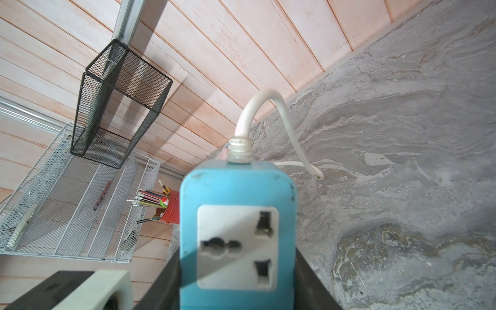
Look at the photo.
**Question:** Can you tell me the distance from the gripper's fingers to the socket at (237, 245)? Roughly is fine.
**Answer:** 3 cm

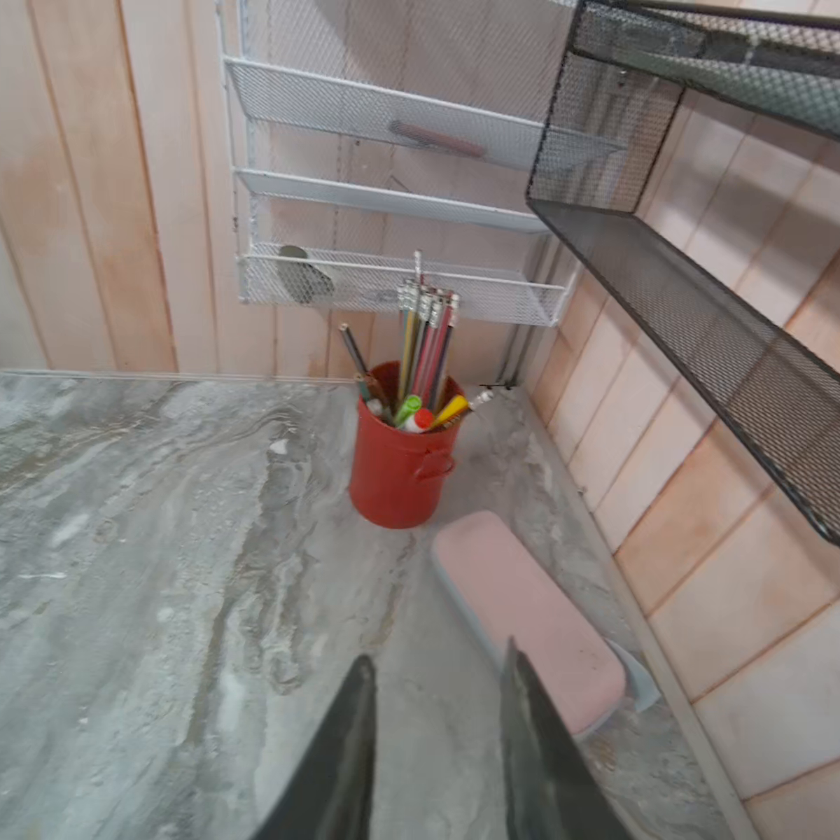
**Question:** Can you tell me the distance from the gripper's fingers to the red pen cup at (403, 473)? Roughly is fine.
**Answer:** 30 cm

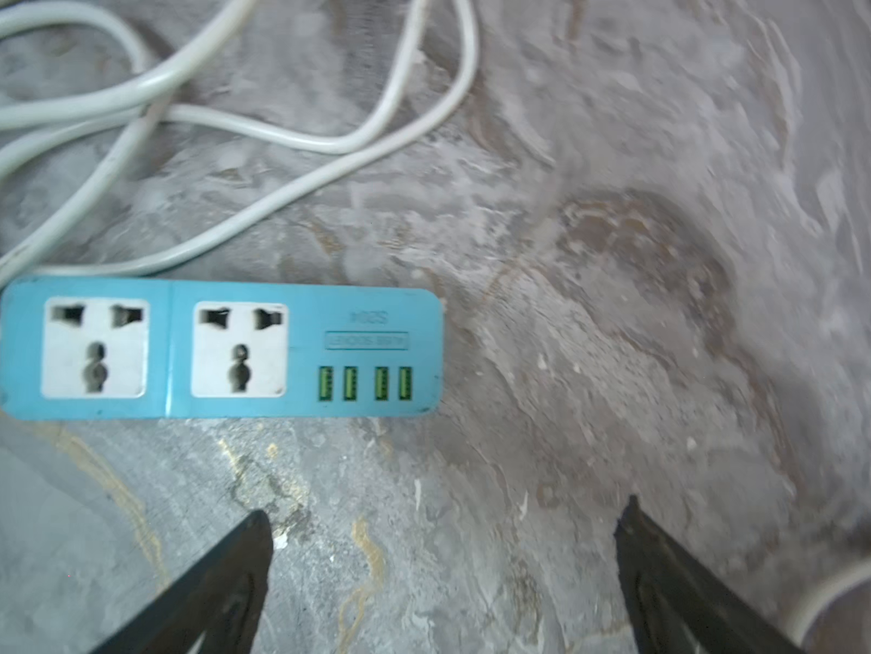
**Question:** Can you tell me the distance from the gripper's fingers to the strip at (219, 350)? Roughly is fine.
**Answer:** 11 cm

